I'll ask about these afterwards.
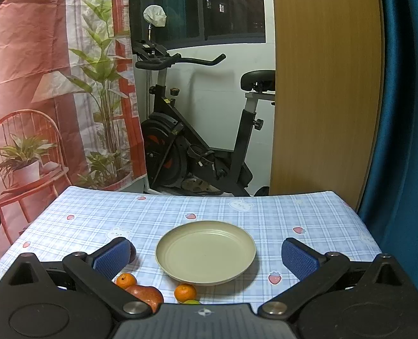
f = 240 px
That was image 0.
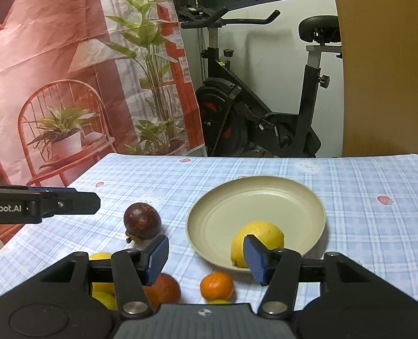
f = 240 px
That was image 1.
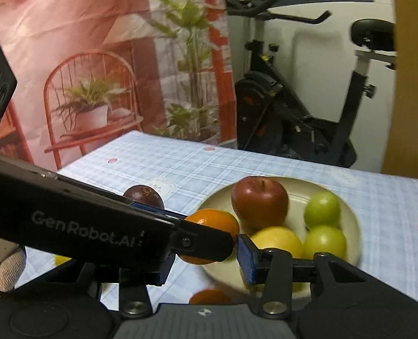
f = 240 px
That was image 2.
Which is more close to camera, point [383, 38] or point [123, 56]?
Point [383, 38]

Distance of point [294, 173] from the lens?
Approx. 0.393 meters

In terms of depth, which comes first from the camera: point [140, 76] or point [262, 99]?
Point [140, 76]

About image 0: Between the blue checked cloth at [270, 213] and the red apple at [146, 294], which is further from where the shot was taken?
The blue checked cloth

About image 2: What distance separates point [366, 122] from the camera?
Approx. 0.976 meters

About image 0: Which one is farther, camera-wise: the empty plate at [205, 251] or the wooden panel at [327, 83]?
The wooden panel

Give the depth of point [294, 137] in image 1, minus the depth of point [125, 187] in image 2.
0.669 meters

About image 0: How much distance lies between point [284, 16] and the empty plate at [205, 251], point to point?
Approx. 0.645 meters

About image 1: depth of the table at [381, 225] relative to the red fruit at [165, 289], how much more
Approx. 0.058 meters

